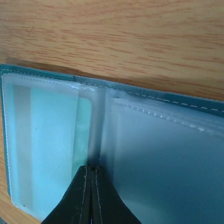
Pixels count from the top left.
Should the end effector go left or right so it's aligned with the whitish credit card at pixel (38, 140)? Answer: Left
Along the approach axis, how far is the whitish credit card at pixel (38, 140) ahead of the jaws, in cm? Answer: About 1.4 cm
